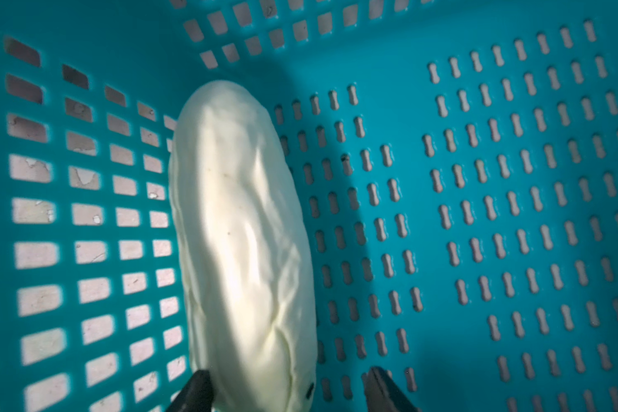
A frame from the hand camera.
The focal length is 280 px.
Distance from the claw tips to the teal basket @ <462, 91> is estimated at 138 millimeters.
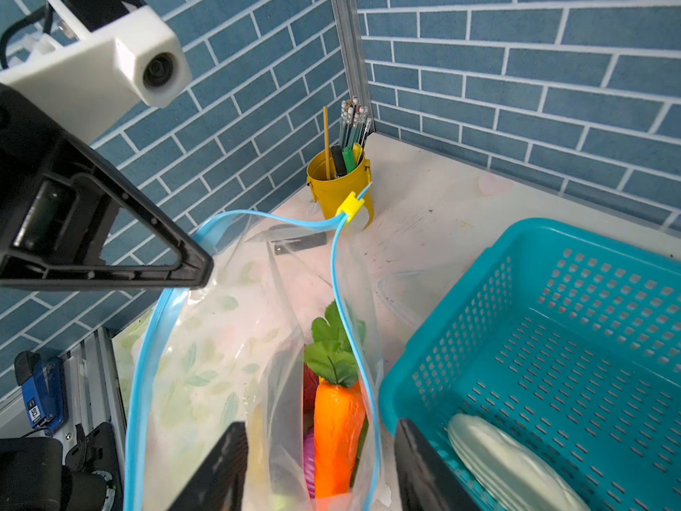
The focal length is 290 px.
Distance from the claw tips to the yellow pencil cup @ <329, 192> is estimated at 406 millimeters.
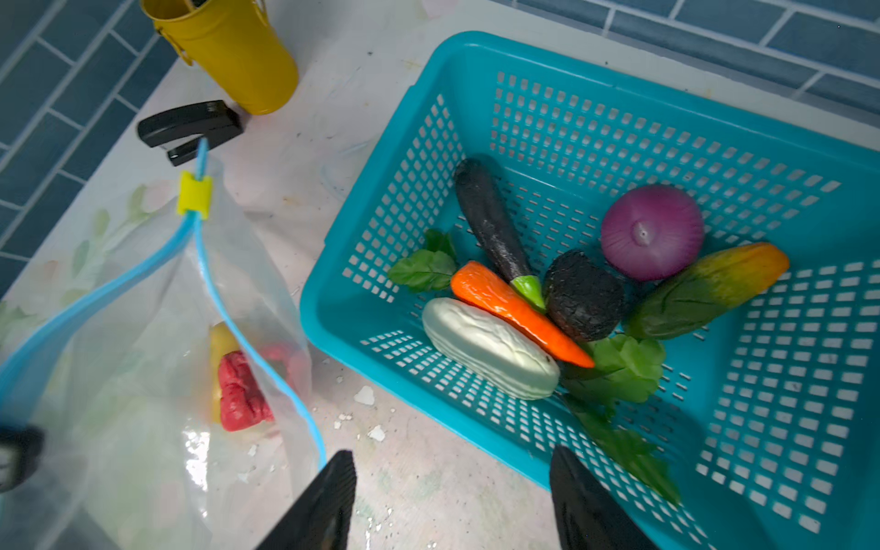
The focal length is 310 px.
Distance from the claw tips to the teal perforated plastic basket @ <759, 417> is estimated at 263 millimeters.
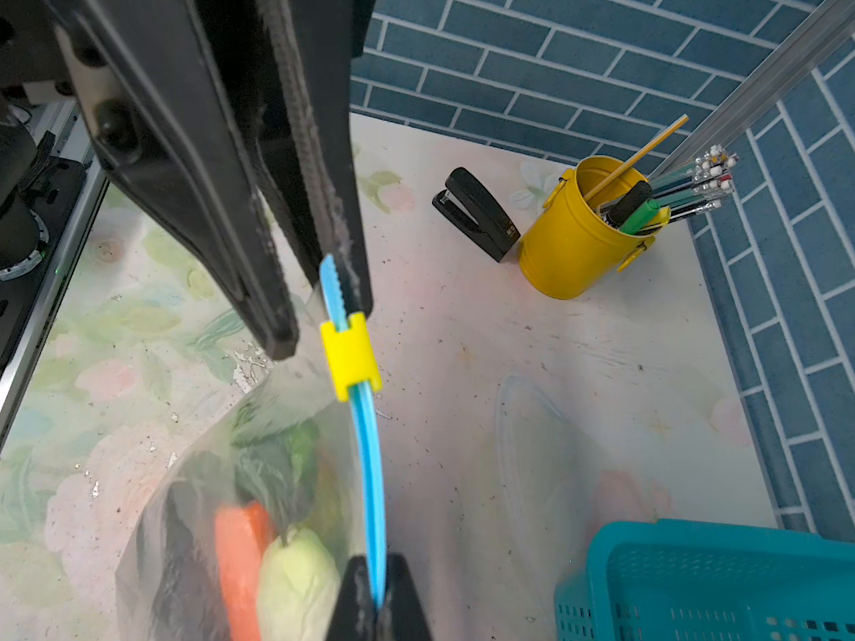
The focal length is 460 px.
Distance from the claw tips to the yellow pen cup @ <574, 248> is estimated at 435 millimeters.
